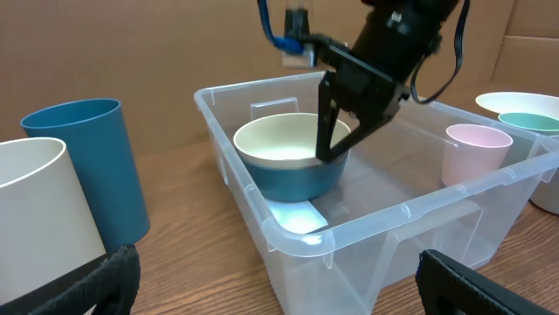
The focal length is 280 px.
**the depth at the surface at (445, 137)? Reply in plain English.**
Along the camera's viewing axis, the surface at (445, 137) is 13.6 inches out.

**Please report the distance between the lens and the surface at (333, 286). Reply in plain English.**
Seen from the camera, the surface at (333, 286) lies at a depth of 8.2 inches.

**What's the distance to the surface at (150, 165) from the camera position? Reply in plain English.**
The depth of the surface at (150, 165) is 21.0 inches.

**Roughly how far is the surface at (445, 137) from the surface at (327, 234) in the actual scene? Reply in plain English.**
Measured in 3D, the distance from the surface at (445, 137) to the surface at (327, 234) is 10.1 inches.

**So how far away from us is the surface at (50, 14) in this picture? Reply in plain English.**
From the viewpoint of this photo, the surface at (50, 14) is 17.0 inches away.

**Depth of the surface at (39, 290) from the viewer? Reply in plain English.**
The z-distance from the camera to the surface at (39, 290) is 2.5 inches.

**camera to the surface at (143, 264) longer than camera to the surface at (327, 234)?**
yes

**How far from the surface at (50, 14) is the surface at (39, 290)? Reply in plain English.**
The actual distance between the surface at (39, 290) and the surface at (50, 14) is close to 21.1 inches.

